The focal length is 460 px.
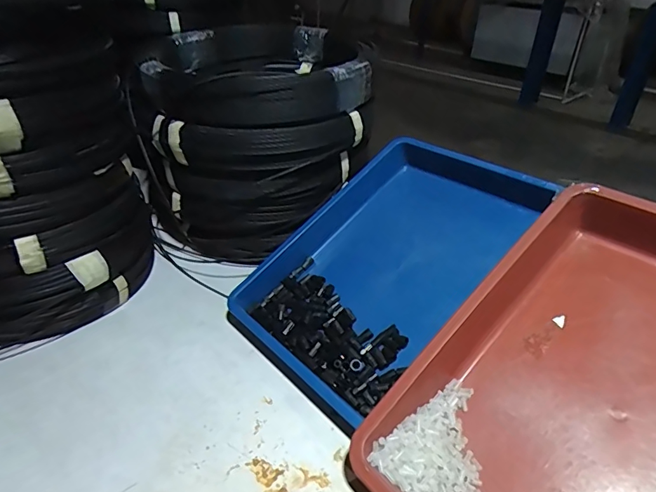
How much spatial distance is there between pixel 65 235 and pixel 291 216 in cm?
25.0

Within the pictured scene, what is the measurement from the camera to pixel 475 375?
1.329 ft

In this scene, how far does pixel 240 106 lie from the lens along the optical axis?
48.8 centimetres

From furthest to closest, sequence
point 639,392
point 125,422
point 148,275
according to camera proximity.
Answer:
1. point 148,275
2. point 125,422
3. point 639,392

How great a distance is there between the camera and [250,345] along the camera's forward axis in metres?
0.495

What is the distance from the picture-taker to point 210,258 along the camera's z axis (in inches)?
24.45

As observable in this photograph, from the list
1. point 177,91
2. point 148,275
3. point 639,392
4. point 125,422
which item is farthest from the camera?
point 148,275

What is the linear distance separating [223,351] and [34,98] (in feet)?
0.955

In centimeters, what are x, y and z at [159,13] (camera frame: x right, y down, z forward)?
(-24.7, -34.3, 67.3)

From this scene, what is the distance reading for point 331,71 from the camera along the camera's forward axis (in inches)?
19.75

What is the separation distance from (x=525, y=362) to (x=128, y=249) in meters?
0.429

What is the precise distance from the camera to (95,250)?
0.478m

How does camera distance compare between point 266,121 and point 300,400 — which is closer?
point 300,400

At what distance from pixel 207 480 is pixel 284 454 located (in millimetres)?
65

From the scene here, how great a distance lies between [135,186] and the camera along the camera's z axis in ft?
1.783

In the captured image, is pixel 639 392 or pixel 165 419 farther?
pixel 165 419

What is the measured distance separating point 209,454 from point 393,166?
402mm

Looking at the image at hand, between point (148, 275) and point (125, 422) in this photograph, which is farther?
point (148, 275)

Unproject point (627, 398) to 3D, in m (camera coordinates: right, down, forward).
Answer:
(0.239, 0.122, 0.362)

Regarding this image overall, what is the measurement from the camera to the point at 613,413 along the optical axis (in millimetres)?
358

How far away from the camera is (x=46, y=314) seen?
0.471 metres

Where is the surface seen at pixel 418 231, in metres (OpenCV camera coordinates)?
(0.105, -0.017, 0.532)

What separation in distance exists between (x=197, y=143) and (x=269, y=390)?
0.913 feet
